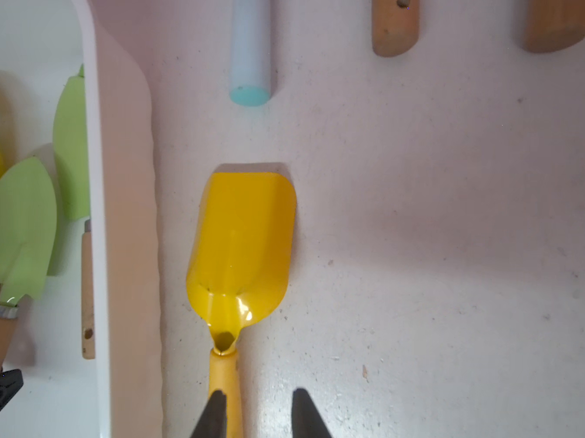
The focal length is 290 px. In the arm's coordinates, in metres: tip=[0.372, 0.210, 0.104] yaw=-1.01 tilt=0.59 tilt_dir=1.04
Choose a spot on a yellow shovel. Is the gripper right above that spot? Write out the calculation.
Yellow shovel: pixel (243, 241)
Going straight down, the gripper lands at: (305, 334)
Error right in the picture ~ -0.033 m
Error up in the picture ~ 0.053 m
Picture right, in the arm's axes = (cos(yaw), sin(yaw)) = (cos(-1.01), sin(-1.01)) = (0.532, -0.847)
Picture up, in the arm's axes = (-sin(yaw), cos(yaw)) = (0.847, 0.532)
Move = error right * picture right + error up * picture up = -0.033 * (0.532, -0.847) + 0.053 * (0.847, 0.532) = (0.027, 0.056) m
Goal = tip + move = (0.372, 0.210) + (0.027, 0.056) = (0.399, 0.266) m
Distance to move = sqrt(0.027**2 + 0.056**2) = 0.062 m
Lined up (within 0.02 m)? 0.062 >= 0.02, so no
